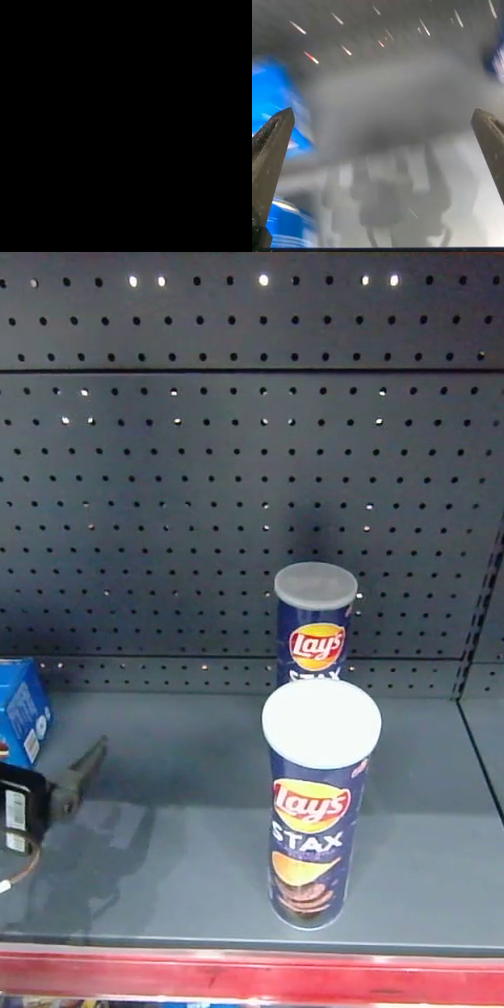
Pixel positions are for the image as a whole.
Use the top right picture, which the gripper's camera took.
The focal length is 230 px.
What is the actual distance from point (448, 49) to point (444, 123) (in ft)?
0.46

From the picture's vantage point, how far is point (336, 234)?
237 millimetres

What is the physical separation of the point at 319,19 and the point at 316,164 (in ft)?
0.63

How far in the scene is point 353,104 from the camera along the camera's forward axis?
325 millimetres

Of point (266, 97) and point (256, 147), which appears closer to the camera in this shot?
point (256, 147)

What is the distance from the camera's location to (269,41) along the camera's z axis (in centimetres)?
31.2

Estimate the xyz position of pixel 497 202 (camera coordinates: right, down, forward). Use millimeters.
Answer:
(123, 79, 243)

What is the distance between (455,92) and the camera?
1.057 ft

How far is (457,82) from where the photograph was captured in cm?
33.1

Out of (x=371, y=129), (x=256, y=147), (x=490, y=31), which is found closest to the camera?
(x=256, y=147)

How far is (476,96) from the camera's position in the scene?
31.6 centimetres

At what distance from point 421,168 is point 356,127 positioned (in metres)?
0.10

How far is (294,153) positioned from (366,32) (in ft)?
0.66

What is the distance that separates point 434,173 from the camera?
0.26 metres

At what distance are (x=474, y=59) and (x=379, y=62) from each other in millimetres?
142

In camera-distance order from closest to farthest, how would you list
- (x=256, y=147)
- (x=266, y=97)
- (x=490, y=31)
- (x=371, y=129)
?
1. (x=256, y=147)
2. (x=266, y=97)
3. (x=371, y=129)
4. (x=490, y=31)

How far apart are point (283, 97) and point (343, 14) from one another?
15.3 centimetres

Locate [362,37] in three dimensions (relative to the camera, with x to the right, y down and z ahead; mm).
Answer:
(-22, -131, 341)

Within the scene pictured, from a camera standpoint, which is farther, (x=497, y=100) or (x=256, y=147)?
(x=497, y=100)

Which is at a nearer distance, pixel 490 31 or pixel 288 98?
pixel 288 98

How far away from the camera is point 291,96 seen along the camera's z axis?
0.25 m

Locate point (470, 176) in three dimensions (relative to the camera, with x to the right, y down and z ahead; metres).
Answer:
(0.102, 0.056, 0.259)

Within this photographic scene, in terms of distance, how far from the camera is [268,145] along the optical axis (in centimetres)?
9.4
